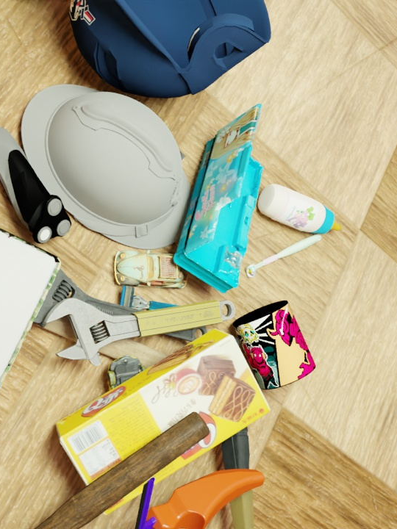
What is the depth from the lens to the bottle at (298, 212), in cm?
102.0
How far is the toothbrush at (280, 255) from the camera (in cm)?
101.2
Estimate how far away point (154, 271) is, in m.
0.861
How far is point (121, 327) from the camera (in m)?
0.831
